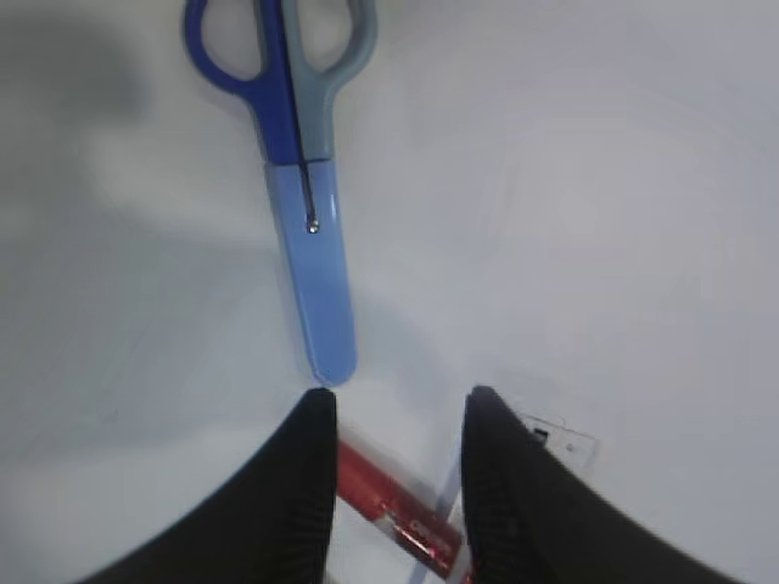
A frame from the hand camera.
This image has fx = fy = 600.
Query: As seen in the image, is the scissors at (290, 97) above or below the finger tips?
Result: Above
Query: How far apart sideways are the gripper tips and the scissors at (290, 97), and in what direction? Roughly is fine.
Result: Left: 31mm
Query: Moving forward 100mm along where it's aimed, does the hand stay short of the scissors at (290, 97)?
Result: No
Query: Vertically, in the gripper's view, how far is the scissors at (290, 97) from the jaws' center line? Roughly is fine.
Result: Up: 58mm
